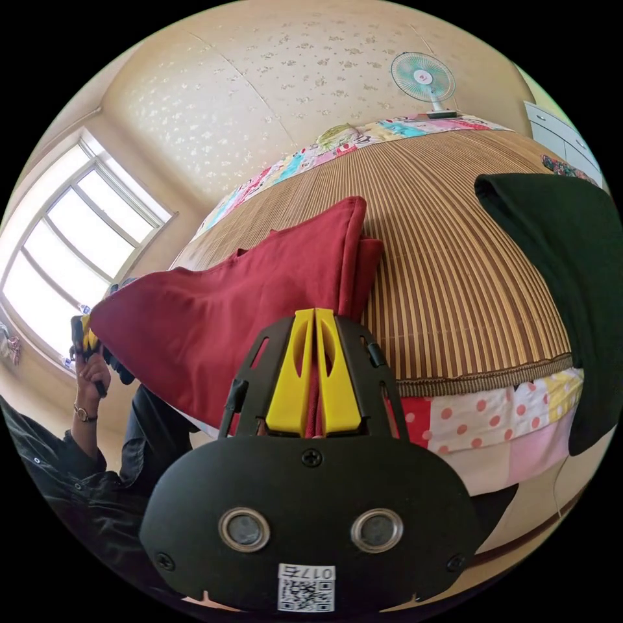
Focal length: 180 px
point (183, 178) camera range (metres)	1.55
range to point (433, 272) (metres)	0.19
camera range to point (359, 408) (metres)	0.06
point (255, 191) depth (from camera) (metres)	1.00
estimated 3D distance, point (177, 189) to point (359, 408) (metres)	3.00
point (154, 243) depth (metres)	1.58
